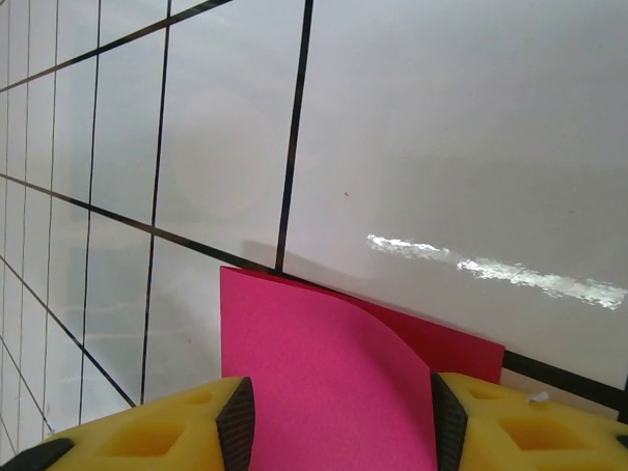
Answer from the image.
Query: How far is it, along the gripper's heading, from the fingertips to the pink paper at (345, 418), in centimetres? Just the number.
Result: 1.2
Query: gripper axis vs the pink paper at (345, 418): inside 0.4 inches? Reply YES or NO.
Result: NO
